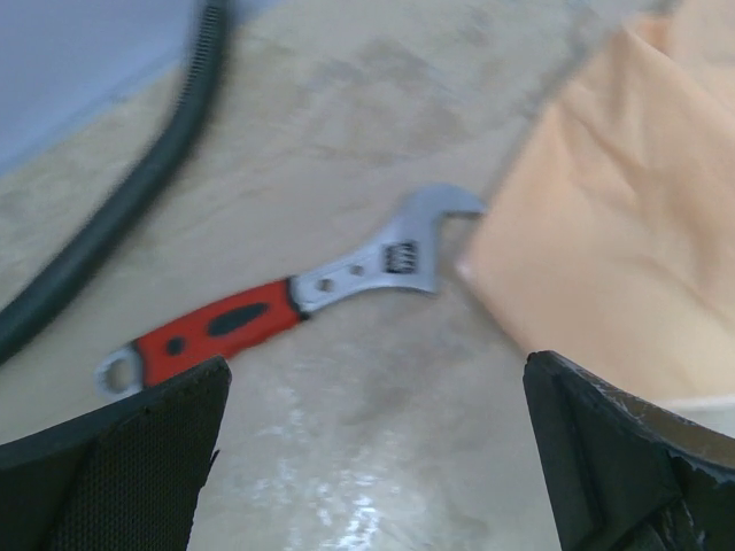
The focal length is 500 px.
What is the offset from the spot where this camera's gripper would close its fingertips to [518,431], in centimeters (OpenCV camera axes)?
(7.8, 5.9, 11.6)

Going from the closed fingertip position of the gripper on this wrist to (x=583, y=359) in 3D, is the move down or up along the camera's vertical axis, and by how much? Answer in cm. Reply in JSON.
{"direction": "down", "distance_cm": 2.1}

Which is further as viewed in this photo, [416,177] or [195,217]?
[195,217]

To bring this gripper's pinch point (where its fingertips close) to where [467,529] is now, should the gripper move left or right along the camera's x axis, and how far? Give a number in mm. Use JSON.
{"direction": "right", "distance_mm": 48}

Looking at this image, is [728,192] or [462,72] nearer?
[728,192]

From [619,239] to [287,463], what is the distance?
233mm

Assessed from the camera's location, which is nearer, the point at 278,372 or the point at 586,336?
the point at 586,336

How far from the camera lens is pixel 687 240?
10.63 inches

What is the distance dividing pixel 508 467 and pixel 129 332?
245mm

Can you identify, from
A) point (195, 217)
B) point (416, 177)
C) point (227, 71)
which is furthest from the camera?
point (227, 71)

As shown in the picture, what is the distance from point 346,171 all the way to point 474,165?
0.273 feet

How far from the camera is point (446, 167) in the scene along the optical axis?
1.026ft

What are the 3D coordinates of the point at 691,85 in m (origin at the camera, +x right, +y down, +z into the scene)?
(0.167, -0.098, 0.239)

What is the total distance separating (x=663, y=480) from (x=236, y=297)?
0.259 metres

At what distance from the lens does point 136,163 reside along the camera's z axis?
0.329 m

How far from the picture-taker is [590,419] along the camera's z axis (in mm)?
106

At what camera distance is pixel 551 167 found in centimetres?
29.8

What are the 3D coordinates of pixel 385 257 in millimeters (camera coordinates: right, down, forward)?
(11, -11, 293)

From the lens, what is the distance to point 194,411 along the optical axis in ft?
0.415

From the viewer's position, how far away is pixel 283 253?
0.318 m

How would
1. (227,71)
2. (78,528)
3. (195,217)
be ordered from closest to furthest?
(78,528) < (195,217) < (227,71)

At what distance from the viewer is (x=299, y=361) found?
0.979 ft

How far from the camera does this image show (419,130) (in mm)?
323

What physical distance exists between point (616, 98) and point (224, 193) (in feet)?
0.816

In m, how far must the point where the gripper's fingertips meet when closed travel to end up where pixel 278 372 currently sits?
0.165

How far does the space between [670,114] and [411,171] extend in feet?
0.490

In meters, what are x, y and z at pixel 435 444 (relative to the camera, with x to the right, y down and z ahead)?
(0.038, 0.094, 0.271)
